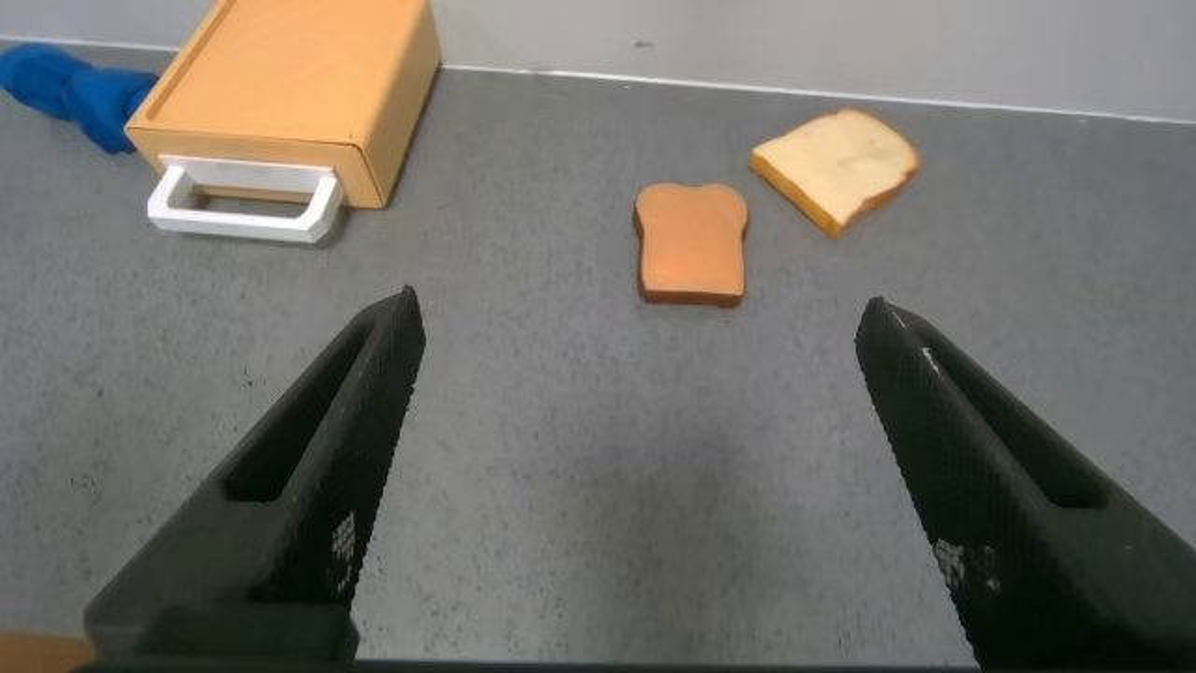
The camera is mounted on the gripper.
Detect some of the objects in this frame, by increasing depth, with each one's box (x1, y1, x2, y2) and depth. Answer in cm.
brown toy bread slice: [635, 183, 748, 308], 49.7 cm
orange box with handle: [127, 0, 439, 208], 50.9 cm
white bread slice: [751, 108, 919, 237], 54.1 cm
blue cloth: [0, 43, 157, 153], 56.4 cm

